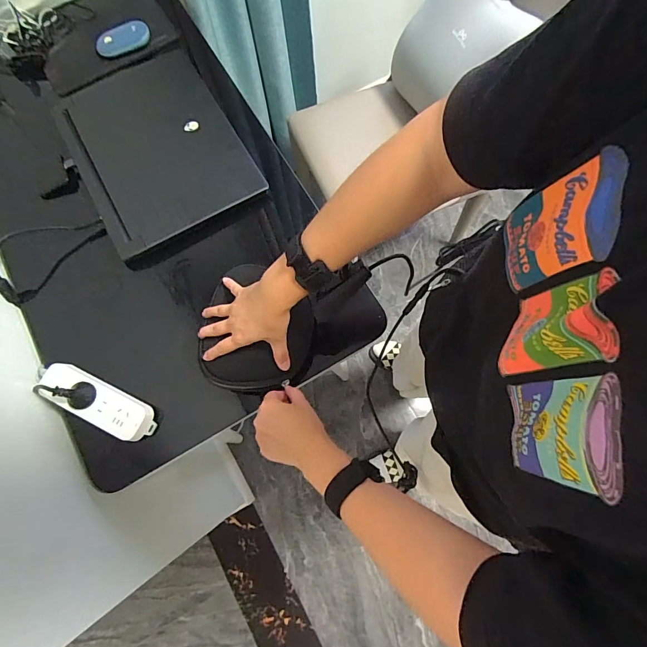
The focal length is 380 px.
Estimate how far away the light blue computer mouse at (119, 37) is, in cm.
71.9
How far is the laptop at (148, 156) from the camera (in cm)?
65.5
